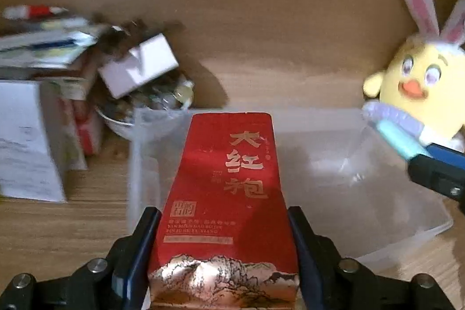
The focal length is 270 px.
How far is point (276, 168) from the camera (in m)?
0.142
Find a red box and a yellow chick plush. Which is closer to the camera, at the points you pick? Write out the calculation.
Red box: pixel (225, 248), depth ≈ 9.1 cm
Yellow chick plush: pixel (426, 89), depth ≈ 27.4 cm
Depths: 9.1 < 27.4
Closer to the camera: red box
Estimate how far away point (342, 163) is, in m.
0.319
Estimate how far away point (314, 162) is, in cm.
31.5
